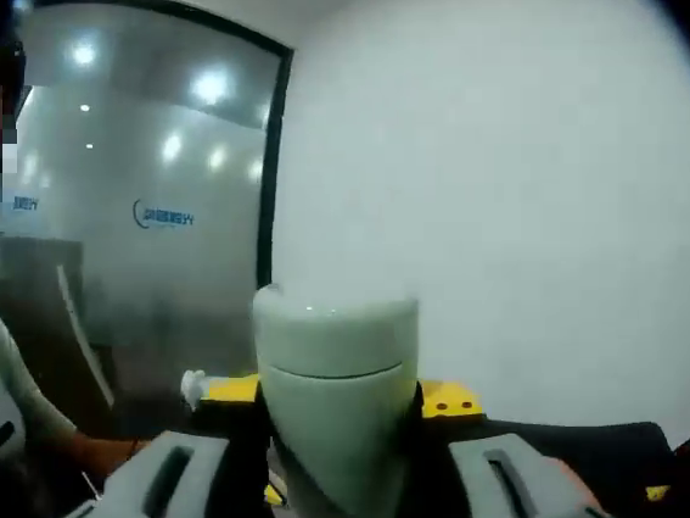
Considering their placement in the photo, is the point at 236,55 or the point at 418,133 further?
the point at 236,55

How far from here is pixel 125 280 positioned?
2.079 feet

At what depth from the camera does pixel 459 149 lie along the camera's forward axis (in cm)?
56.6

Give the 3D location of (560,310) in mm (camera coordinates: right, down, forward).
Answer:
(460, 109, 398)

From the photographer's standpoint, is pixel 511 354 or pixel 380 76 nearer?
pixel 511 354

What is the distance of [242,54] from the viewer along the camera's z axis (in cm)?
88.8

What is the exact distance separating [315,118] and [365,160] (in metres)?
0.354

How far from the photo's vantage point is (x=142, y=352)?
664 millimetres

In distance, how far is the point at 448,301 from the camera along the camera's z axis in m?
0.577

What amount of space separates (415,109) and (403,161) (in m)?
0.175

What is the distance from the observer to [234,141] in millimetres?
927

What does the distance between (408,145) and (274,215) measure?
2.071 feet

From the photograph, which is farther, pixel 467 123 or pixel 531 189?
pixel 467 123

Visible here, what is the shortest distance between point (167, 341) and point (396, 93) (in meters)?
1.159

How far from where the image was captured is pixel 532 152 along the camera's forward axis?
17.47 inches

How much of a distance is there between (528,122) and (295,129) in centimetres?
89.8

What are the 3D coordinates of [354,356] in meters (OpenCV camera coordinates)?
(0.003, 0.028, 0.071)

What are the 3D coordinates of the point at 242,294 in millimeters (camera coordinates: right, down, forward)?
(-416, 144, 985)

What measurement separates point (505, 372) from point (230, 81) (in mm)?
1439

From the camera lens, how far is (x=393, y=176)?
688 mm

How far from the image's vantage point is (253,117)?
0.984 meters

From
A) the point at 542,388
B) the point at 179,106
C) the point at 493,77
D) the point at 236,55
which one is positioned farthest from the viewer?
the point at 236,55

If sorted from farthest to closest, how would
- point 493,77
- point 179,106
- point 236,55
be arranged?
point 236,55, point 179,106, point 493,77
